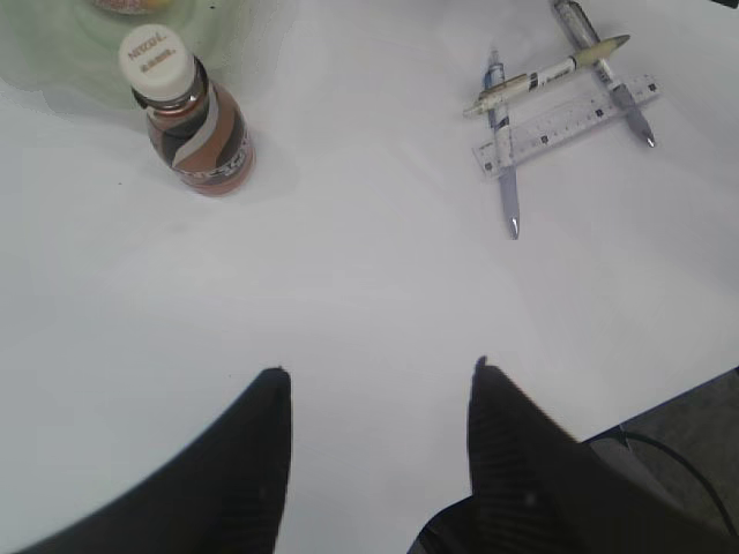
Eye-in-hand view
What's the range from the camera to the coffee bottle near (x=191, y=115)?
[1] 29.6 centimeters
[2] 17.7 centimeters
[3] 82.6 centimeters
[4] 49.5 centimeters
[1] 29.6 centimeters
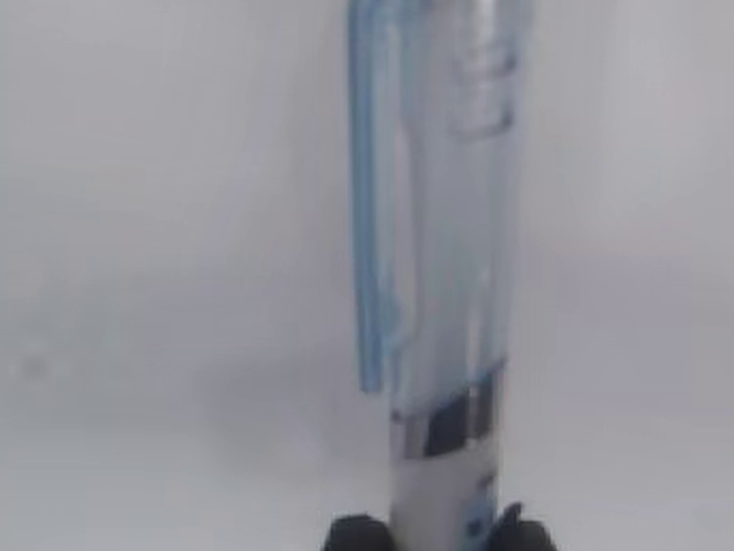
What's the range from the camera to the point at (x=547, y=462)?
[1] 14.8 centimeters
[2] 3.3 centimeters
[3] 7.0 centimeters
[1] 14.8 centimeters
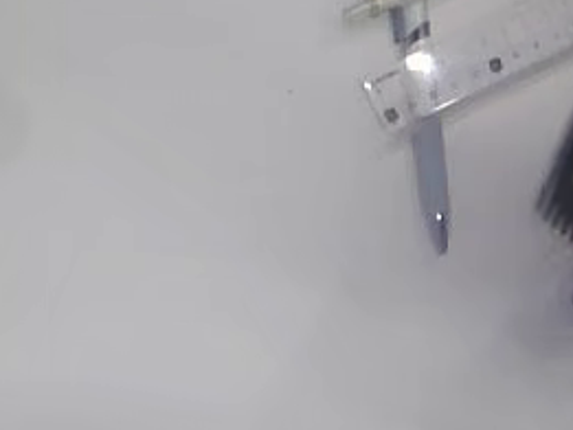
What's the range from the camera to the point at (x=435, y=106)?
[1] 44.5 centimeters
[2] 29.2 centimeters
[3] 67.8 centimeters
[1] 44.5 centimeters
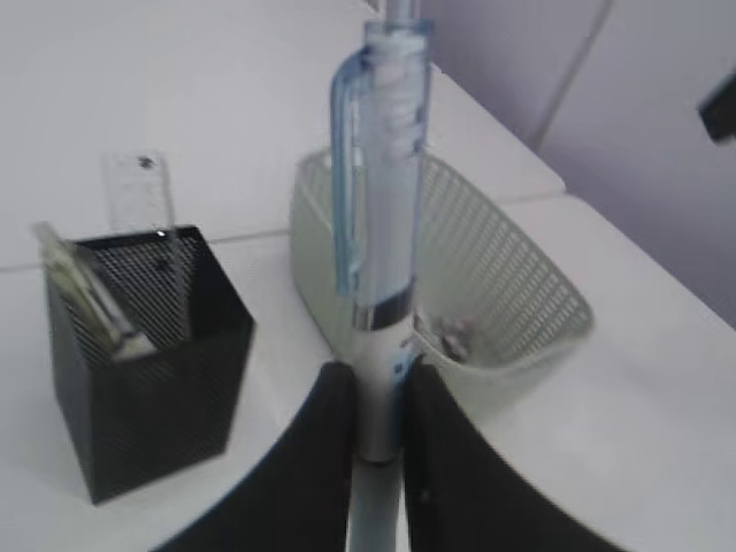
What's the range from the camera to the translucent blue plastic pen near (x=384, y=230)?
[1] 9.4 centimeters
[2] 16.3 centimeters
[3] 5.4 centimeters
[1] 9.4 centimeters
